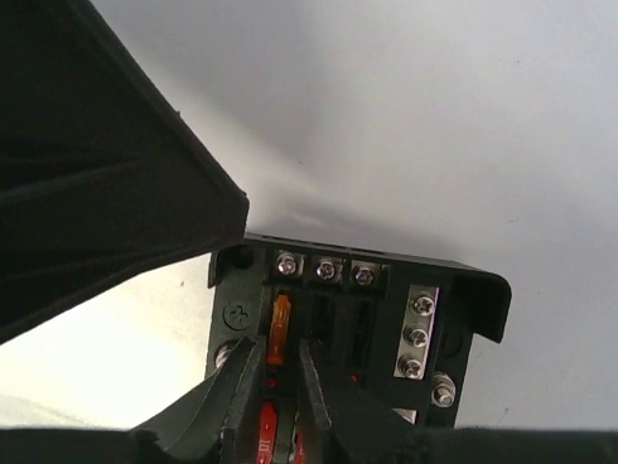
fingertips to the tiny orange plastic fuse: 0.7 centimeters
